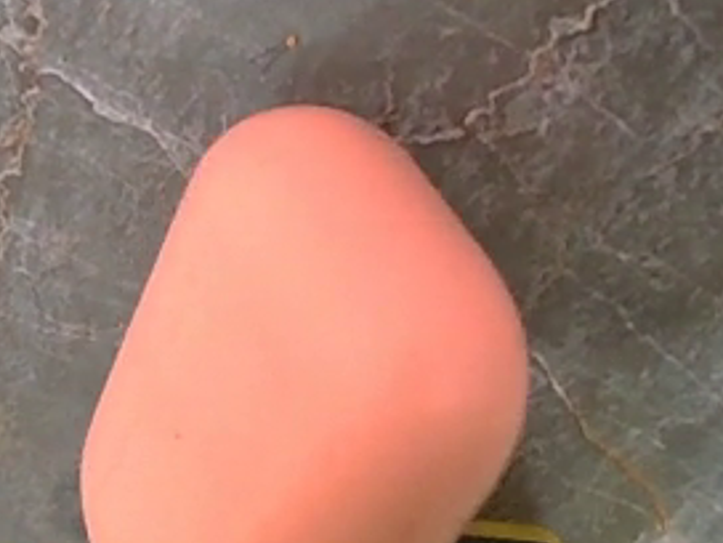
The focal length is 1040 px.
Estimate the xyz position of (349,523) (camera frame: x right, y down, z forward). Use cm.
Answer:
(-0.1, 2.0, 8.5)

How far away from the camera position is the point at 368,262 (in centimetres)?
8.4

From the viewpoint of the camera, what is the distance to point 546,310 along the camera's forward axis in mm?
113

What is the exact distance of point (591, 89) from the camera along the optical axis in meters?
0.097

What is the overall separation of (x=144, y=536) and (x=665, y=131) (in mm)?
64

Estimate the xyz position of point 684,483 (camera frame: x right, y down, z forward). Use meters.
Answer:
(0.038, 0.025, 0.120)

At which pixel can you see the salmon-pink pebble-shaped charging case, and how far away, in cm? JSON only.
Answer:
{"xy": [304, 517], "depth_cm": 8.7}

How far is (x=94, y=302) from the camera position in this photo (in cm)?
13.6

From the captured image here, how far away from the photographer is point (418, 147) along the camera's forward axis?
0.352 ft

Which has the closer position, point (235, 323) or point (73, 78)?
point (235, 323)

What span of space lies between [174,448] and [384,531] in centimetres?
2.6

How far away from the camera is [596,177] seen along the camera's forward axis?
102mm

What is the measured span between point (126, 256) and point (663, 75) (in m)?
0.069

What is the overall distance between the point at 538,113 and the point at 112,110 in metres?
0.048

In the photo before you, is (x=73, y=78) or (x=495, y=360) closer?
(x=495, y=360)

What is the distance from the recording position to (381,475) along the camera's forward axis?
8.3 centimetres

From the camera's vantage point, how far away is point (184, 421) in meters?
0.100

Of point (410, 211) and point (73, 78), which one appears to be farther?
point (73, 78)
